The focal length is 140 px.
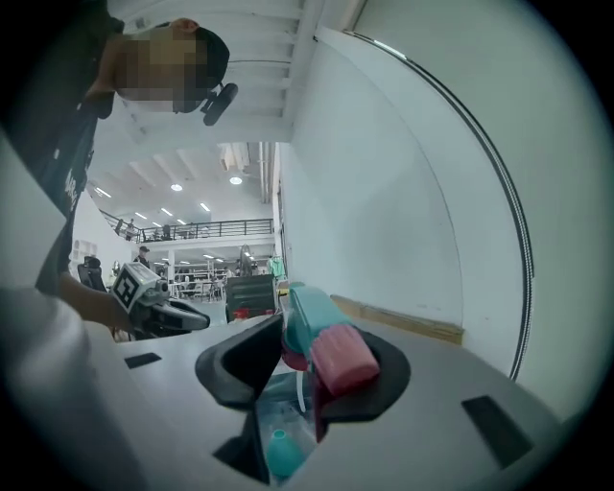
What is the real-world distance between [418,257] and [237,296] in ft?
4.682

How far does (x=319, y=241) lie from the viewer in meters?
0.887

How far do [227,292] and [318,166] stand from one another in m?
1.330

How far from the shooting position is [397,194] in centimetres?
31.4

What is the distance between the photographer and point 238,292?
1283mm

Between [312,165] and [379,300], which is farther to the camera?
[312,165]

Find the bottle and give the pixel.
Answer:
(279, 452)

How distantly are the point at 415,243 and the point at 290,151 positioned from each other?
1750 mm

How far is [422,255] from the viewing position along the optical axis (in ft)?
0.853

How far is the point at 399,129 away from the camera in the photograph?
0.863 ft

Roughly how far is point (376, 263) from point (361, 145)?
0.391 metres

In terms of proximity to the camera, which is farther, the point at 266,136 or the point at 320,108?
the point at 266,136

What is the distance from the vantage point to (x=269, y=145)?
3388 millimetres

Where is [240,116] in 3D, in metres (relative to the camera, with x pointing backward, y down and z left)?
(-1.202, -1.373, 0.702)

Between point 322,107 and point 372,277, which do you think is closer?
point 372,277

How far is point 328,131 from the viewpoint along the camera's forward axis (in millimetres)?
622

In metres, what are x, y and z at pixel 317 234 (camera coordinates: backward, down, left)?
(-0.932, -0.053, -0.078)

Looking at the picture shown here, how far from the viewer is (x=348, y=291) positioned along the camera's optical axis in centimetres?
58.2
